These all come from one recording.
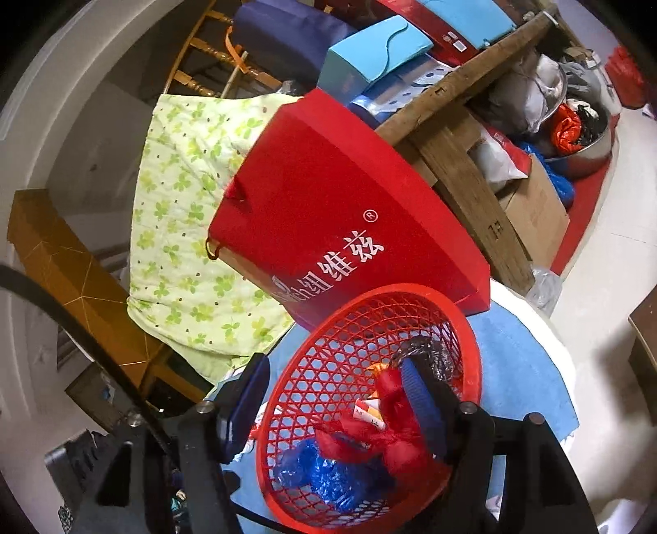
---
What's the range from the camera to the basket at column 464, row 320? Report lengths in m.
The basket at column 464, row 320 sits about 0.148 metres away.
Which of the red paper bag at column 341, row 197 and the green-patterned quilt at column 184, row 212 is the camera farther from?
The green-patterned quilt, I'd say.
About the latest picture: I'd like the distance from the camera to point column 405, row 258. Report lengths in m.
0.254 metres, roughly.
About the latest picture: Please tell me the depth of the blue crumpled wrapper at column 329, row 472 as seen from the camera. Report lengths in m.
That's 0.165 metres.
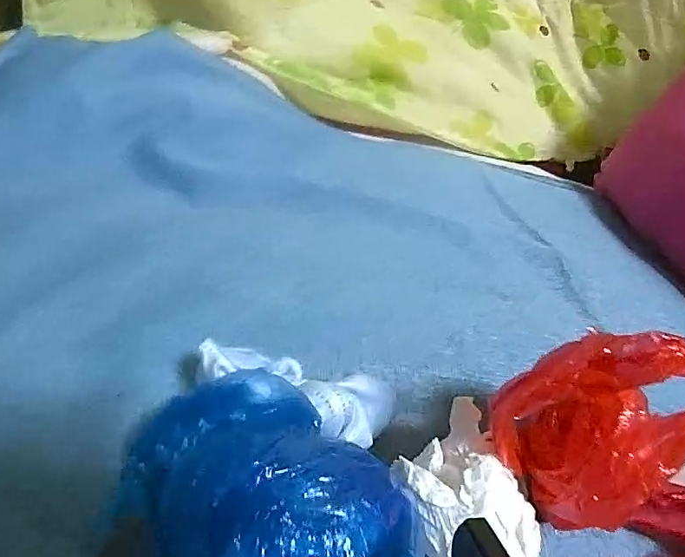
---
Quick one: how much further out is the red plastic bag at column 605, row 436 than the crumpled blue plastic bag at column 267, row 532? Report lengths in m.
Roughly 0.024 metres.
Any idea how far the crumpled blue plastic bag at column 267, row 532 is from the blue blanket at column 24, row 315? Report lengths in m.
Around 0.188 metres, point to point.
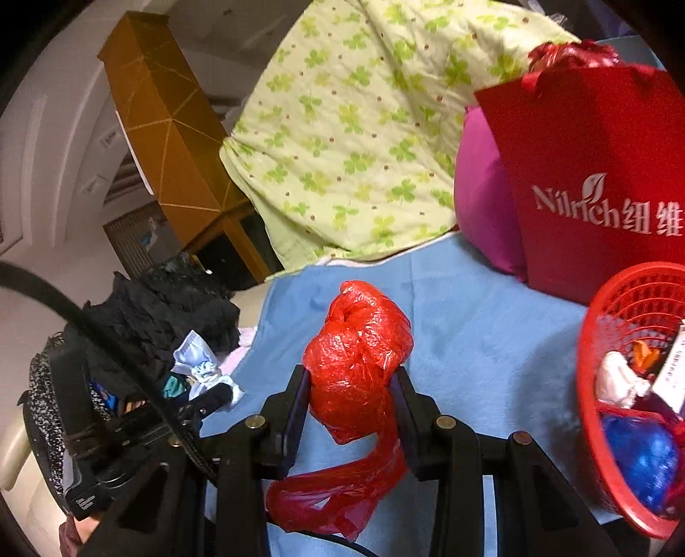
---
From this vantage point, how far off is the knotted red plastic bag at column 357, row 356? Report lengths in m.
Looks like 0.118 metres.
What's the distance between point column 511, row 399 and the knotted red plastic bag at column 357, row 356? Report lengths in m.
They're about 0.245 metres apart.
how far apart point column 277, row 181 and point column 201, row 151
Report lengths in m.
It's about 0.437 metres.
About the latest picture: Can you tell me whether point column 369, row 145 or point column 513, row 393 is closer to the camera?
It looks like point column 513, row 393 is nearer.
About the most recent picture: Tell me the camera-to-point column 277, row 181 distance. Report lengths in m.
Point column 277, row 181 sits about 1.044 metres away.
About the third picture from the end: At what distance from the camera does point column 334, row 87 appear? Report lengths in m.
The camera is 0.412 metres from point column 334, row 87.
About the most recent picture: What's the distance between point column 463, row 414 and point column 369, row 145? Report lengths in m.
It comes to 0.986 metres.
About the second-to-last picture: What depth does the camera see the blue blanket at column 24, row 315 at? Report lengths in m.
Its depth is about 0.231 metres.
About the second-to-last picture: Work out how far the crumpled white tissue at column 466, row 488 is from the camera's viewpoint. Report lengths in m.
I'd say 0.144 metres.
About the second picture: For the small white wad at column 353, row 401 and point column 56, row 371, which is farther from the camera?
That's point column 56, row 371.
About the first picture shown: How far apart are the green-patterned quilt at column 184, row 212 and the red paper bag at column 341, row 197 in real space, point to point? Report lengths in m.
1.164 metres
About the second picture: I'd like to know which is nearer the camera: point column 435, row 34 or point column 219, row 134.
The closer one is point column 219, row 134.
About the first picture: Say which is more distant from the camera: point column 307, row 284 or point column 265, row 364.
Point column 307, row 284 is farther.
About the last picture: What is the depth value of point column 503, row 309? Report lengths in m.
I'd estimate 0.373 metres.
